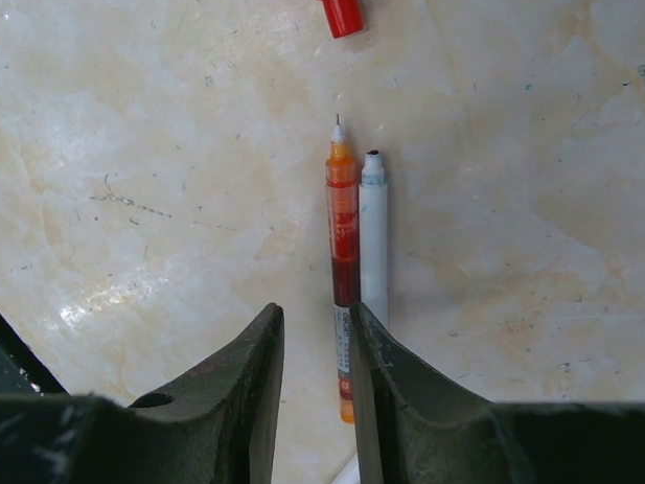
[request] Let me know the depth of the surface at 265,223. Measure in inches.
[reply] Approx. 6.4 inches
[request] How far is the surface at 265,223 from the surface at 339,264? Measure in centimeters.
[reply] Approx. 3.1 centimeters
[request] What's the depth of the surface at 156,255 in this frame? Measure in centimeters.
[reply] Approx. 17.7 centimeters
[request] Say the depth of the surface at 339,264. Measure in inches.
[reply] Approx. 6.1 inches
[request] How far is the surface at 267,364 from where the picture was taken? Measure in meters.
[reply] Approx. 0.099 meters
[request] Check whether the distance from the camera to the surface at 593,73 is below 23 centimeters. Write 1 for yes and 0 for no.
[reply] 1
